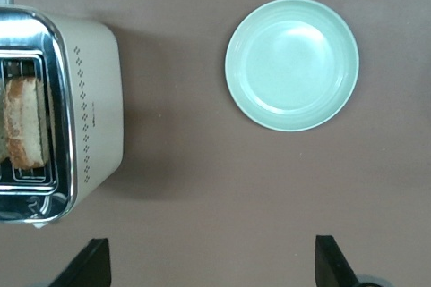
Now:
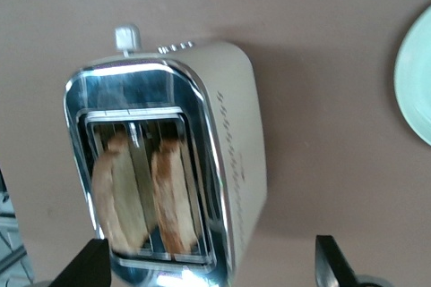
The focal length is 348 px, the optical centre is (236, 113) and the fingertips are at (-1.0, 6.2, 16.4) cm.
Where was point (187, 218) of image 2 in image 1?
[35, 141]
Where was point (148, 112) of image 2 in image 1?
[10, 51]
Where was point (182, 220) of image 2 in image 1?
[29, 138]
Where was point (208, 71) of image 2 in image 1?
[70, 31]
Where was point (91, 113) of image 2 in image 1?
out of view
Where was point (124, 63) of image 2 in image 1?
out of view
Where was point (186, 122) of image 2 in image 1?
[43, 62]
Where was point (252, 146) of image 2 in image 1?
[109, 106]
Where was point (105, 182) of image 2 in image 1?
out of view
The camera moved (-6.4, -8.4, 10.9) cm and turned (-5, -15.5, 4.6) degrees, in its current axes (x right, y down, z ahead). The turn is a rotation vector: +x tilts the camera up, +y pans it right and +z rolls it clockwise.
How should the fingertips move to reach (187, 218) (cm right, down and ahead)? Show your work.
In image 1: (35, 141)
Lens distortion: small
Without the rotation = (35, 141) rotated by (5, 15.5, -4.6) degrees = (148, 120)
Parallax in y = 120 - 218 = -98 px
Pixels from centre = 120 - 113 = 7 px
Depth = (focal length · move down - pixels from centre · move ahead) / parallax = (348 · (-8.4) - 7 · 10.9) / (-98) = (-2923.2 - 76.3) / (-98) = -2999.5 / (-98) = 30.6 cm
Right of the camera = (x - centre x) · depth / focal length = (187 - 236) · 30.6 / 348 = -4.3 cm
Down from the camera = (y - centre y) · depth / focal length = (218 - 113) · 30.6 / 348 = 9.2 cm
Offset = (right, down, depth) - fingertips = (-4.3, 9.2, 30.6) - (-1.0, 6.2, 16.4) = (-3.3, 3.0, 14.2) cm
Is that point where the fingertips would close? no
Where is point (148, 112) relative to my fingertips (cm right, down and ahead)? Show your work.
In image 1: (10, 51)
Lens distortion: small
Without the rotation = (10, 51) rotated by (5, 15.5, -4.6) degrees = (119, 42)
Parallax in y = 42 - 112 = -70 px
Pixels from centre = 42 - 113 = -71 px
Depth = (focal length · move down - pixels from centre · move ahead) / parallax = (348 · (-8.4) - (-71) · 10.9) / (-70) = (-2923.2 - (-773.9)) / (-70) = -2149.3 / (-70) = 30.7 cm
Right of the camera = (x - centre x) · depth / focal length = (148 - 236) · 30.7 / 348 = -7.8 cm
Down from the camera = (y - centre y) · depth / focal length = (112 - 113) · 30.7 / 348 = -0.1 cm
Offset = (right, down, depth) - fingertips = (-7.8, -0.1, 30.7) - (-1.0, 6.2, 16.4) = (-6.8, -6.3, 14.3) cm
Is that point where the fingertips would close? no
